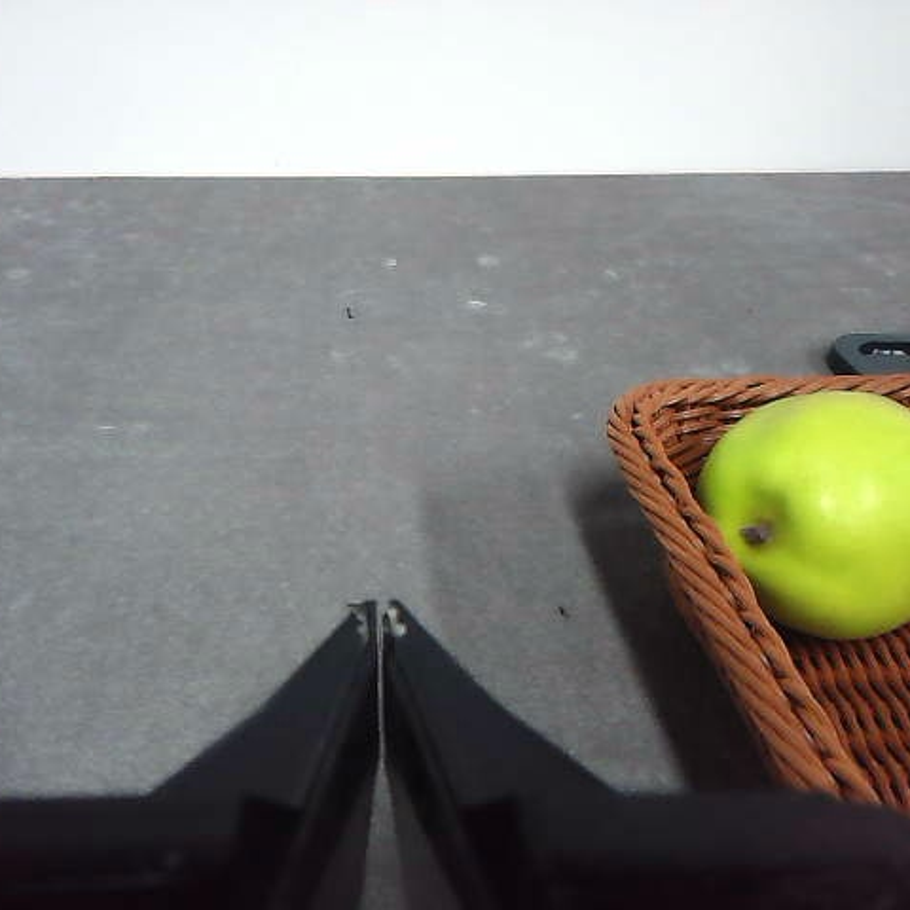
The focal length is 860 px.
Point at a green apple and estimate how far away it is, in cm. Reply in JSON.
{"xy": [835, 497], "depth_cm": 23.2}
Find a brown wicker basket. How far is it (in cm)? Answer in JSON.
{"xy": [852, 719], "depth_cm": 24.4}
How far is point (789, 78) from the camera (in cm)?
71.8
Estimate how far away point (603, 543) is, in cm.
33.0
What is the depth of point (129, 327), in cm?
48.7
